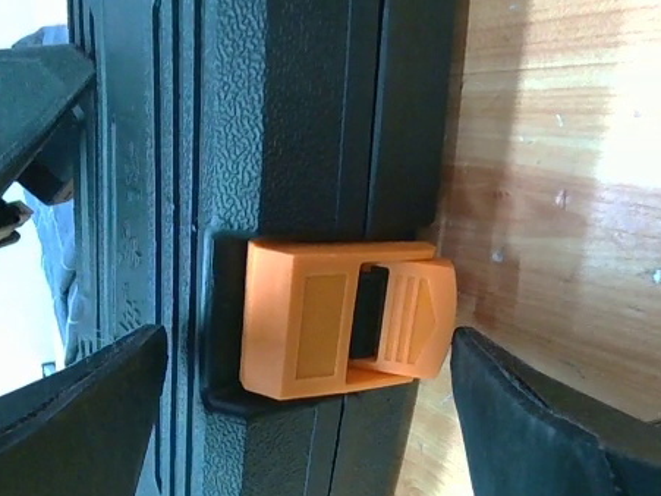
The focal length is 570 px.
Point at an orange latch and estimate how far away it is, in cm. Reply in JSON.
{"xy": [301, 288], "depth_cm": 12.7}
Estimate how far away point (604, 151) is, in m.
0.123
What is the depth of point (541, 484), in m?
0.087
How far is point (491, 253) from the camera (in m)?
0.149
